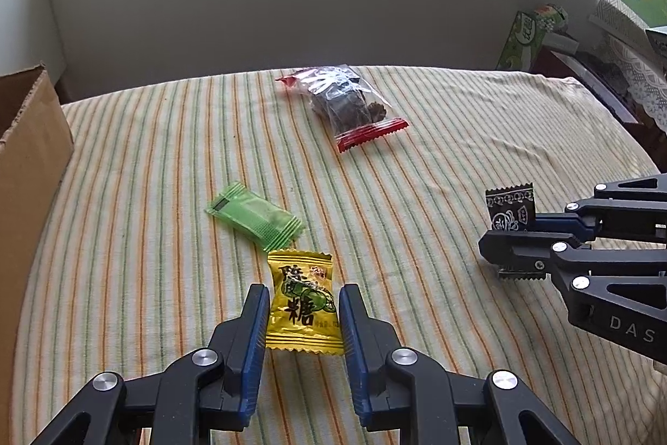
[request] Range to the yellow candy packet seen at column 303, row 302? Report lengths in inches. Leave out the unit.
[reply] 4.7
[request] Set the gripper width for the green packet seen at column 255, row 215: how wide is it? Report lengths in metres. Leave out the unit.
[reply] 0.021
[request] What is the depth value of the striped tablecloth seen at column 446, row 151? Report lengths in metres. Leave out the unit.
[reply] 0.214
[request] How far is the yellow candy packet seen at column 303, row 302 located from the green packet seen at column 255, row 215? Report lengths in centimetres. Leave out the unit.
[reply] 5.7
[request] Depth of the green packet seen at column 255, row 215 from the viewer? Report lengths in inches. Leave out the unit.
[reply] 6.4
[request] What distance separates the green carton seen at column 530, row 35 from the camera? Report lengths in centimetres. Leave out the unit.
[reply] 64.8
